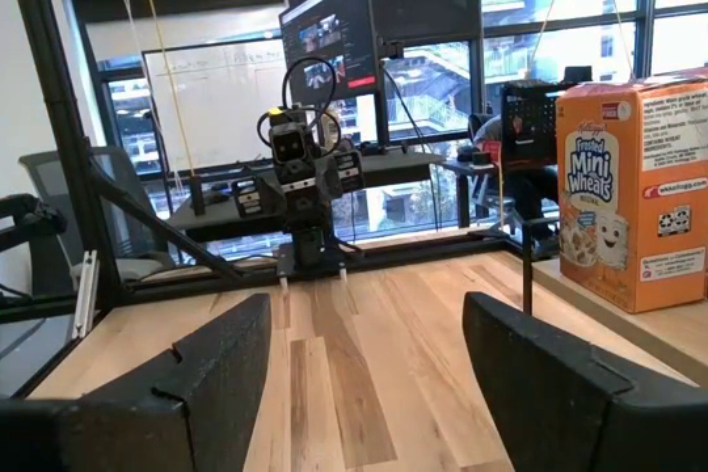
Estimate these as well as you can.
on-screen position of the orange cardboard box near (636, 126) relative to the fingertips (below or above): above
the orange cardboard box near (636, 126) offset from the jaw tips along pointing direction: 5 inches
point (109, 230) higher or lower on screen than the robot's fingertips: higher
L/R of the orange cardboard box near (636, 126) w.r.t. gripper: right
